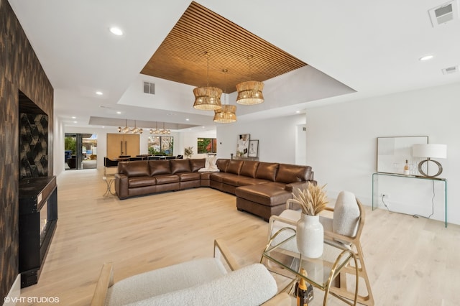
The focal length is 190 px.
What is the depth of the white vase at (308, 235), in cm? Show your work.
Edge pixels: (309, 215), (309, 258)
True size ≈ 32.7 cm
Size in pixels = 258 - 215 = 43 px
Depth = focal length · true size / size in pixels = 190 · 32.7 / 43 = 144.5 cm
